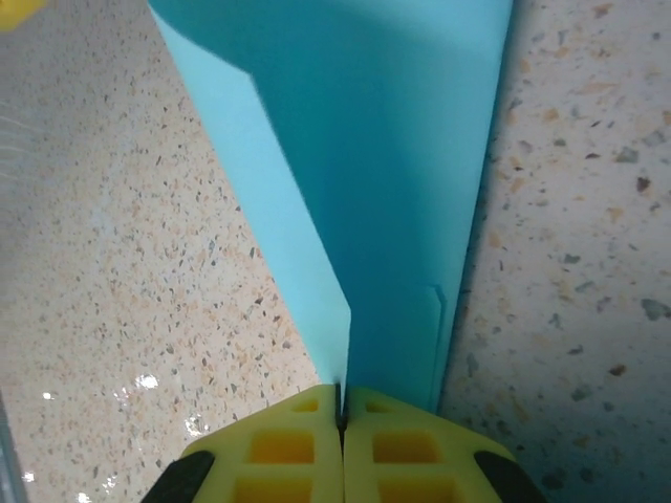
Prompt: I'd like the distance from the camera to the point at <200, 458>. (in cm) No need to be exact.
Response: 6cm

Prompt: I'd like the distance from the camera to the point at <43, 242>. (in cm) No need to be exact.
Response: 24cm

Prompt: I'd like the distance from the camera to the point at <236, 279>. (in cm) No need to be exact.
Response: 13cm

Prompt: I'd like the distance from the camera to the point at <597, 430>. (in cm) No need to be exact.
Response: 7cm

